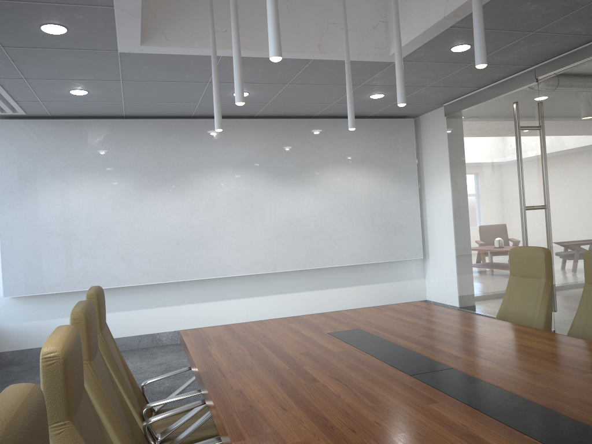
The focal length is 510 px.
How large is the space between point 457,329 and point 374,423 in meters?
1.79

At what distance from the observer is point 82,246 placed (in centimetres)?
738

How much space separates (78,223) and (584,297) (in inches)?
252

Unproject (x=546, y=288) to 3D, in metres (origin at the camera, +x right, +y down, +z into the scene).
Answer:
(2.03, 0.54, 4.16)

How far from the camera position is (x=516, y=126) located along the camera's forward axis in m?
6.56

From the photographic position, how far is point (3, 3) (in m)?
3.81

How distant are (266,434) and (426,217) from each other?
753 cm

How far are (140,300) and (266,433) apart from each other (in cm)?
619

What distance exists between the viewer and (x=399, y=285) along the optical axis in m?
9.13

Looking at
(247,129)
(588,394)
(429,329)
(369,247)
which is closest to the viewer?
(588,394)

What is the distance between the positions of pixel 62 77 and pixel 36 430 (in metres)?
5.38

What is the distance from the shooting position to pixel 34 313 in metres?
7.37

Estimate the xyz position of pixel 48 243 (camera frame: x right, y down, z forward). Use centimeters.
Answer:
(-350, 31, 725)

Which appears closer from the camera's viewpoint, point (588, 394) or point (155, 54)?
point (588, 394)

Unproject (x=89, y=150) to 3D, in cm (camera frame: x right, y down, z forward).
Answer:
(-299, -104, 745)

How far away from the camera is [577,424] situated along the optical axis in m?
1.95

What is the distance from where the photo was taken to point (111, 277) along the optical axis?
24.6 feet

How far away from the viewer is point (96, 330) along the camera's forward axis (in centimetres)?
259

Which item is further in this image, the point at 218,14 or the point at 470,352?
the point at 218,14

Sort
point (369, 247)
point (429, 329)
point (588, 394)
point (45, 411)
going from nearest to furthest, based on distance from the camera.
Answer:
point (45, 411), point (588, 394), point (429, 329), point (369, 247)

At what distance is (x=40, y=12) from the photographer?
399cm

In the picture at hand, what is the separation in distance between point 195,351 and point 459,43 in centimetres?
409

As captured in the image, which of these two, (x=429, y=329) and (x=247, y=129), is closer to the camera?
(x=429, y=329)
